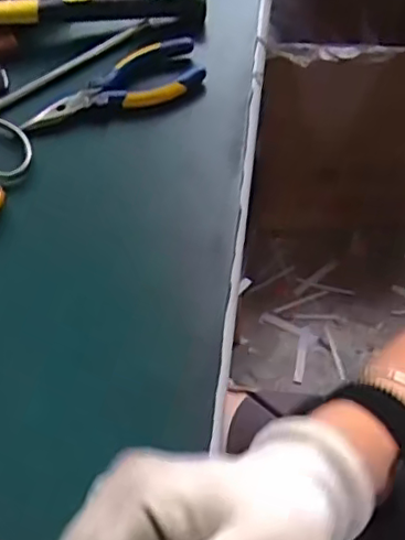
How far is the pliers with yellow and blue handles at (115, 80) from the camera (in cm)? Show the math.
Opposite edges: (20, 126), (193, 50)
Actual size ≈ 15.0 cm
Apparent size = √((193 − 20)² + (126 − 50)²) = 189 px
Focal length ≈ 650 px
Depth = focal length × actual size ÷ apparent size = 650 × 15.0 ÷ 189 = 51.6 cm
